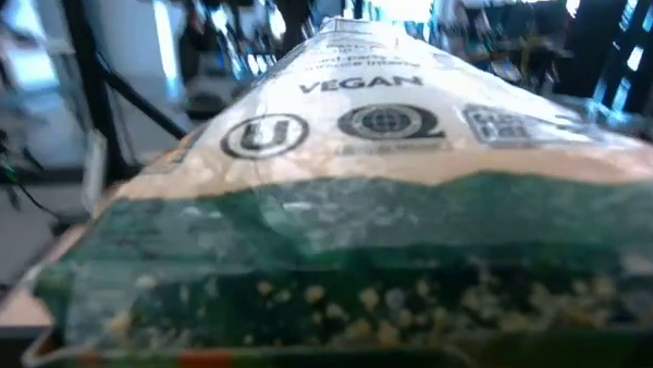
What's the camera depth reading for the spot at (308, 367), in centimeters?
5.0 cm
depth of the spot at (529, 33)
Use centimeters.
409.9 cm
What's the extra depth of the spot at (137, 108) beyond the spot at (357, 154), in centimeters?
63.6 cm
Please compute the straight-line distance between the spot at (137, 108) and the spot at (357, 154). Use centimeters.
76.0 cm
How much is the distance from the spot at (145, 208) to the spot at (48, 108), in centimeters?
405.2 cm
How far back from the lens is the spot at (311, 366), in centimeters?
5.0 cm
